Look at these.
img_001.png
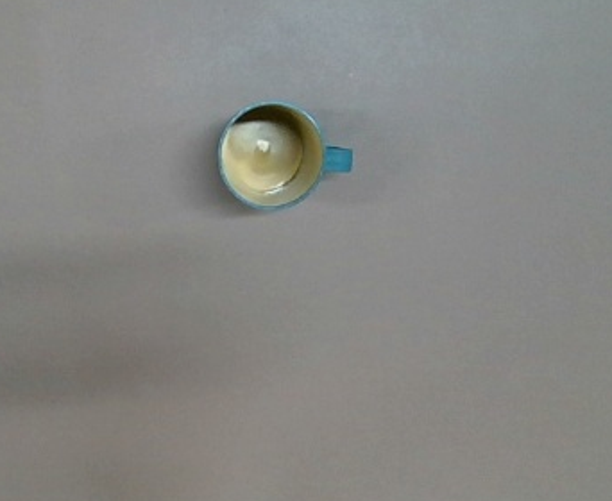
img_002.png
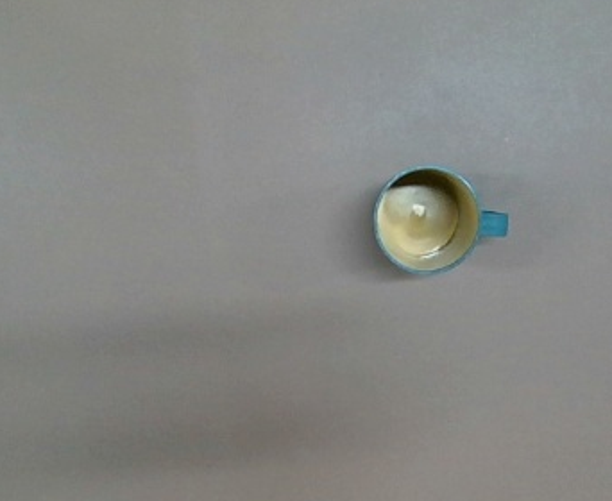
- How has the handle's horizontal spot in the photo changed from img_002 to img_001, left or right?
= left
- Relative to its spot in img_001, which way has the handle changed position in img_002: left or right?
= right
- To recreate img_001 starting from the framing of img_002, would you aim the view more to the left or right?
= right
